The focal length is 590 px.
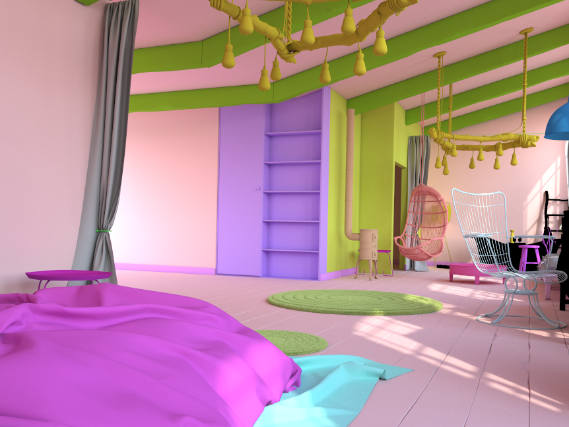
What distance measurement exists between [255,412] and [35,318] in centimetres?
96

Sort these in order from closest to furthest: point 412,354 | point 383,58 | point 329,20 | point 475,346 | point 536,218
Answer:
1. point 412,354
2. point 475,346
3. point 329,20
4. point 383,58
5. point 536,218

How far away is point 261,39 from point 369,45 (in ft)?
7.03

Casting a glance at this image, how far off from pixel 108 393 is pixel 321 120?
767 cm

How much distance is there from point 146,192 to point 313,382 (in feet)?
25.7

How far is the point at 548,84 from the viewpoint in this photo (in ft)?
40.6

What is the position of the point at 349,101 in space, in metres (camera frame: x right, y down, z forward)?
(1.13, -1.94, 10.25)

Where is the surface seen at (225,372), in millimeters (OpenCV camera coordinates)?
(-237, 639, 2332)

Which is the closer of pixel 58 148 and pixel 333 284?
pixel 58 148

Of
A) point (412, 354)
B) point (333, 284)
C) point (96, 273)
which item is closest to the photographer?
point (412, 354)

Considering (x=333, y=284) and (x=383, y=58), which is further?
(x=333, y=284)

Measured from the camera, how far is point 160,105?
935cm

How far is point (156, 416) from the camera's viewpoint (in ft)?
5.75

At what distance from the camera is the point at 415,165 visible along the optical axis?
12.1m

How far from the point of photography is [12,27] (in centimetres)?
429

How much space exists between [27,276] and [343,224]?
6505 mm

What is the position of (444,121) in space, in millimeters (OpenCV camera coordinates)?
(3682, -2109, 13579)

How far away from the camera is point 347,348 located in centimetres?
400

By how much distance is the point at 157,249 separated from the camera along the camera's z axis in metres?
10.2

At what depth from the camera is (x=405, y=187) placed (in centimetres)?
1215

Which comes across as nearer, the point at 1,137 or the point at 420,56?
the point at 1,137

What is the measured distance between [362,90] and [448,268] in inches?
192

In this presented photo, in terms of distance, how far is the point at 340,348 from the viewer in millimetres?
3990
